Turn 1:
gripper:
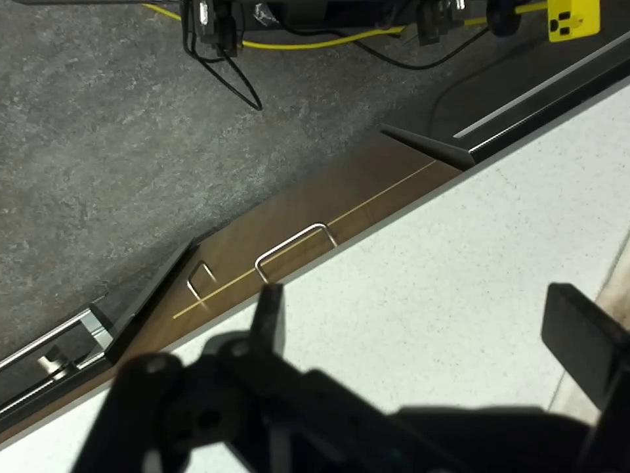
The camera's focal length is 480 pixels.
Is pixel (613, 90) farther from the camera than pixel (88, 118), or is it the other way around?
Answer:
Pixel (88, 118).
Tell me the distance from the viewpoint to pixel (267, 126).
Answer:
54.3 in.
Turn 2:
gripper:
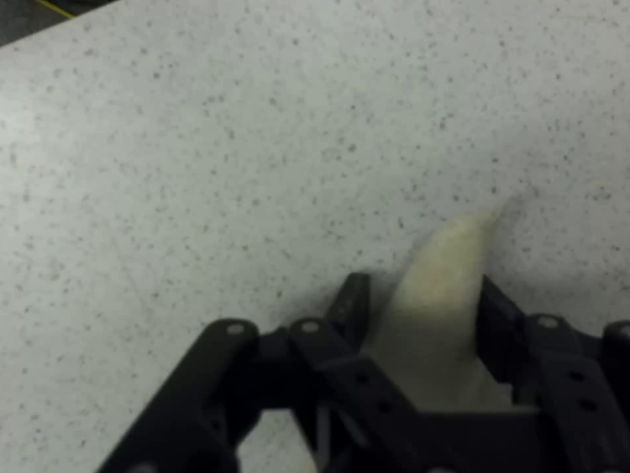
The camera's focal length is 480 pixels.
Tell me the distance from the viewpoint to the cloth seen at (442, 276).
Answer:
6.0 in.
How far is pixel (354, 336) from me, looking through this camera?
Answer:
6.0 in.
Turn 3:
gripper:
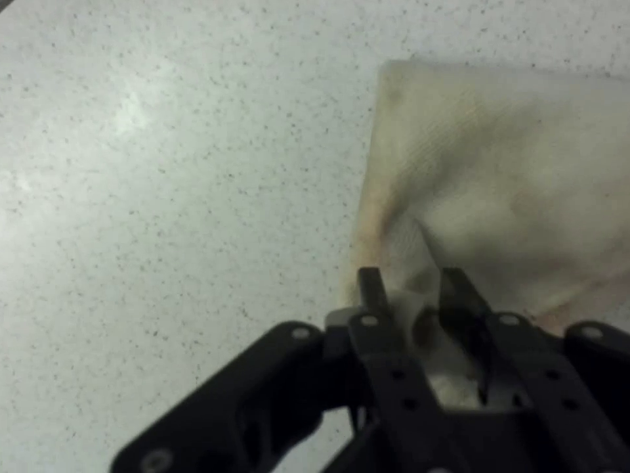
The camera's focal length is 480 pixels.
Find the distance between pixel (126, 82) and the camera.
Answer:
8.9 in.
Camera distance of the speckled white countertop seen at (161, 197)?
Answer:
9.4 in.
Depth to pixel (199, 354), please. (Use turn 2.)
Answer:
4.4 in.
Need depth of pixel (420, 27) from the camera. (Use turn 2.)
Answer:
6.2 in.
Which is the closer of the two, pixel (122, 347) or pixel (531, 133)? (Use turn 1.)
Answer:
Pixel (531, 133).
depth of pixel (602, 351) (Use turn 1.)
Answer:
5.0 in.
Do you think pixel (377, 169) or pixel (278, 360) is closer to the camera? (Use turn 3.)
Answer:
Pixel (278, 360).
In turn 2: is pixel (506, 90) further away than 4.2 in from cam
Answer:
Yep.
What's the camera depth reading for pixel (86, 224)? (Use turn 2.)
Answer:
6.3 in.
